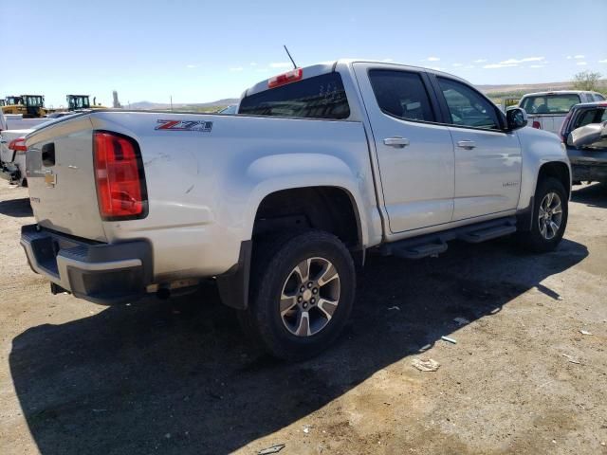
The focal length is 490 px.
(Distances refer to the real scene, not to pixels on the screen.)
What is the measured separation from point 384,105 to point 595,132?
618 cm

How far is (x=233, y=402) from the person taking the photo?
288 cm

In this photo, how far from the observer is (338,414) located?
2.74 metres

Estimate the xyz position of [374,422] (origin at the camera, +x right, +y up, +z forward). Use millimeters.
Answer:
(387, -1068, 2668)

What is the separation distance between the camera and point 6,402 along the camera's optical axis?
290 cm

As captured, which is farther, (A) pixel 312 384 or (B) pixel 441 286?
(B) pixel 441 286

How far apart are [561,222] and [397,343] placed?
3.46 meters

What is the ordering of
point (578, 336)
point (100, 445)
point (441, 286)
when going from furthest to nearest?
point (441, 286)
point (578, 336)
point (100, 445)

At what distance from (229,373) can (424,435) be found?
132cm

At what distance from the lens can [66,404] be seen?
9.41 feet

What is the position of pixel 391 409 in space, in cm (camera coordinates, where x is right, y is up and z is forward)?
(50, -104, 278)

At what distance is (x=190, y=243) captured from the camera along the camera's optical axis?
2.73m

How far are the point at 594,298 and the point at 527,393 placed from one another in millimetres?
1991

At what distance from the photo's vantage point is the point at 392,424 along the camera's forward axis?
2646mm

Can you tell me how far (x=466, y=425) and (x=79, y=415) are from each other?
2.15 meters

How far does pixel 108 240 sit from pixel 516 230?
4.45 metres

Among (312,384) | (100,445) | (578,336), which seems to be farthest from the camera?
(578,336)

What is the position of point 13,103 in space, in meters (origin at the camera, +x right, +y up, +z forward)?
(-22.95, 9.80, 38.56)

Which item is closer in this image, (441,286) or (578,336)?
(578,336)

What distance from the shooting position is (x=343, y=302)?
138 inches

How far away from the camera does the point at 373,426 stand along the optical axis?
2.64 metres

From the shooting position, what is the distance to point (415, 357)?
11.1 feet

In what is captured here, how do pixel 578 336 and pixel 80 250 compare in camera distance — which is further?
pixel 578 336
